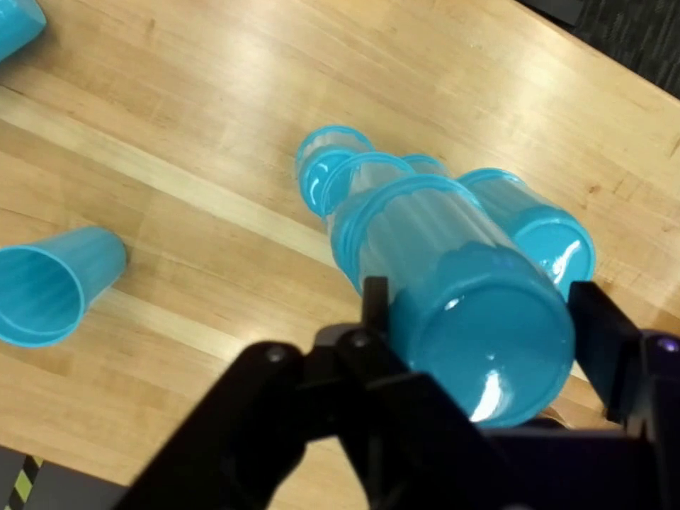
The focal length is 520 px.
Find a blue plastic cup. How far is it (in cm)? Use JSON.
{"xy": [37, 280], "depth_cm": 42.1}
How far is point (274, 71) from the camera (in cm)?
44.9
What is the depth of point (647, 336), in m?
0.128
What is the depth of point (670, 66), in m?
1.499
